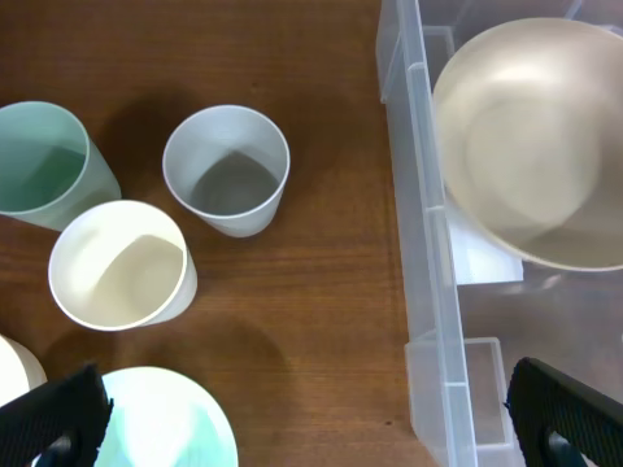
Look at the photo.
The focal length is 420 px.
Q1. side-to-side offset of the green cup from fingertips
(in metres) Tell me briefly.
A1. About 0.205 m to the left, I think.

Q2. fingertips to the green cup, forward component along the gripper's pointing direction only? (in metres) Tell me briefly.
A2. Roughly 0.226 m.

